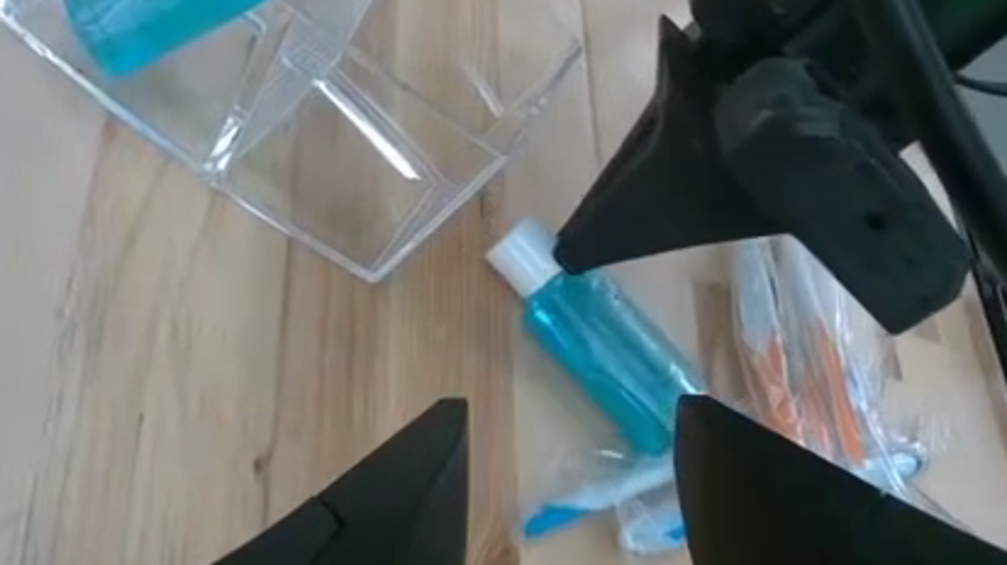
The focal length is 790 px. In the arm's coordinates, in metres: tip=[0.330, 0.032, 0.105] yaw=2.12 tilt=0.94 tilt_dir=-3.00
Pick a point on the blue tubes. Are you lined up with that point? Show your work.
Blue tubes: at (615, 354)
Spot straight below the gripper: (323, 560)
Offset right in the picture: about 0.090 m
Offset up in the picture: about 0.073 m
Picture right, in the arm's axes = (cos(yaw), sin(yaw)) = (cos(2.12), sin(2.12)) = (-0.522, 0.853)
Picture up, in the arm's axes = (-sin(yaw), cos(yaw)) = (-0.853, -0.522)
Move = offset right * picture right + offset up * picture up = 0.090 * (-0.522, 0.853) + 0.073 * (-0.853, -0.522) = (-0.109, 0.039) m
Goal = tip + move = (0.330, 0.032) + (-0.109, 0.039) = (0.221, 0.071) m
Length of the move = sqrt((-0.109)^2 + 0.039^2) = 0.116 m
Lined up (within 0.02 m)? 0.116 >= 0.02, so no
